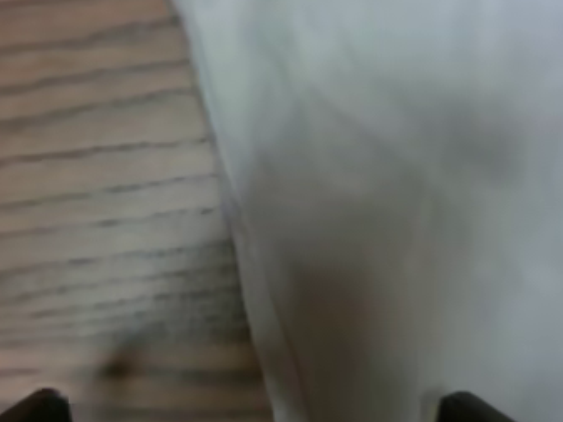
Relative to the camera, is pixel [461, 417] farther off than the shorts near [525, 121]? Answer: No.
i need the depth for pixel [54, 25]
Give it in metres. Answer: 0.134 metres.
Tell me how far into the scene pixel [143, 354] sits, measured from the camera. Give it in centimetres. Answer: 13.0 centimetres.
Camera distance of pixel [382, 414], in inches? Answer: 5.0 inches.
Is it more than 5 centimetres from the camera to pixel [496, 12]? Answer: Yes.
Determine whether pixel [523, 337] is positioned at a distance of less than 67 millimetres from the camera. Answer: No.
